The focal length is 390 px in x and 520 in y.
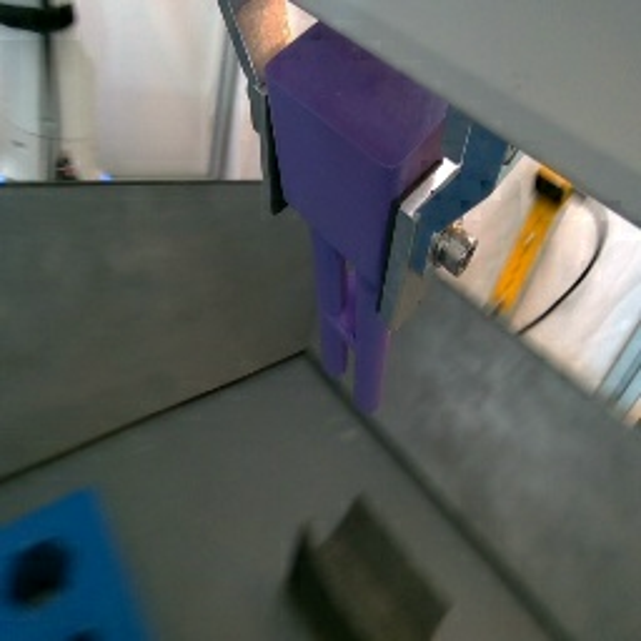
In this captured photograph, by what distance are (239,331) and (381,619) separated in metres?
0.317

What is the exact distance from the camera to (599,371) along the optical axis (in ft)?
1.827

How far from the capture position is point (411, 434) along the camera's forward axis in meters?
0.537

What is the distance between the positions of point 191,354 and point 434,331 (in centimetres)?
34.3

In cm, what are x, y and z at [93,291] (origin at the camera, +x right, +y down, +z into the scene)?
(-23.9, -2.6, 42.4)

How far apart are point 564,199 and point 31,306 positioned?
0.643 metres

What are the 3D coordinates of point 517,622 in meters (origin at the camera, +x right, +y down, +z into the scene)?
(0.224, 0.246, 0.425)

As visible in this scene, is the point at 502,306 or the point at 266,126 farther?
the point at 502,306

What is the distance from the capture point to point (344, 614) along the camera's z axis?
322 mm

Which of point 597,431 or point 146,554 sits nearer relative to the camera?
point 146,554

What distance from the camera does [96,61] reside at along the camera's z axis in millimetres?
850

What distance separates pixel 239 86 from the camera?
965 mm

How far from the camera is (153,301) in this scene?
0.468 m

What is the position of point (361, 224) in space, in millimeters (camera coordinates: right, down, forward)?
(16, -25, 132)

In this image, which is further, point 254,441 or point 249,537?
point 254,441

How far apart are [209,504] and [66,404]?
0.165 metres

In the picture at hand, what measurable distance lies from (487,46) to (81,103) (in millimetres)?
594

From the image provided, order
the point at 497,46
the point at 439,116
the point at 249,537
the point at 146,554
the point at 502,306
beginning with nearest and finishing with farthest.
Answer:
the point at 497,46 → the point at 439,116 → the point at 146,554 → the point at 249,537 → the point at 502,306

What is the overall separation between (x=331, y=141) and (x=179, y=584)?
0.339 metres

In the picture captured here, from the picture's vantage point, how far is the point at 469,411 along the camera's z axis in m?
0.526

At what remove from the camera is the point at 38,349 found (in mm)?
385

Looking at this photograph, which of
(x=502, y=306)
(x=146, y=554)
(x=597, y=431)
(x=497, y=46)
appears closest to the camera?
(x=497, y=46)

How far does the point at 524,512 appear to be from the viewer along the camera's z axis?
1.541 ft
